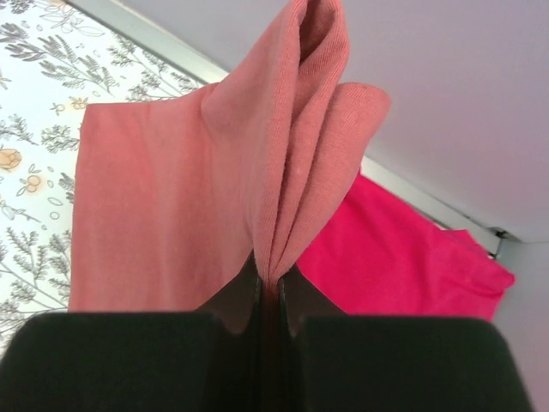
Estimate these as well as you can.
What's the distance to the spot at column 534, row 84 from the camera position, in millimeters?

Roughly 201 mm

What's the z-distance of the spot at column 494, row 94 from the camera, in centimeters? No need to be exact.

Roughly 22 cm

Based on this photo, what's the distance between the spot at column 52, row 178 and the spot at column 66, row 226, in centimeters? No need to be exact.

Roughly 4 cm

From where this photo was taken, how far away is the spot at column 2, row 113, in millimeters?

Roughly 267 mm

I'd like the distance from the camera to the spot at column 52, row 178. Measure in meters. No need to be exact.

Roughly 0.27 m

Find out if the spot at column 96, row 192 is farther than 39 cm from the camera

No

